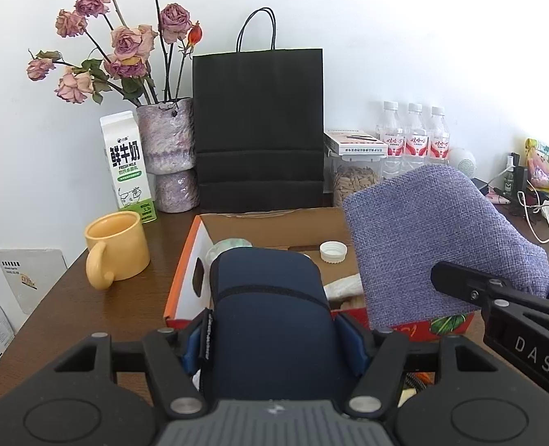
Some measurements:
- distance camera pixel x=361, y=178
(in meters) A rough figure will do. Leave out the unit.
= 0.60
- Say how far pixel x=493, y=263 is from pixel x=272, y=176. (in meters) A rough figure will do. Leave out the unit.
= 0.51
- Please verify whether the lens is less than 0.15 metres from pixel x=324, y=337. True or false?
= true
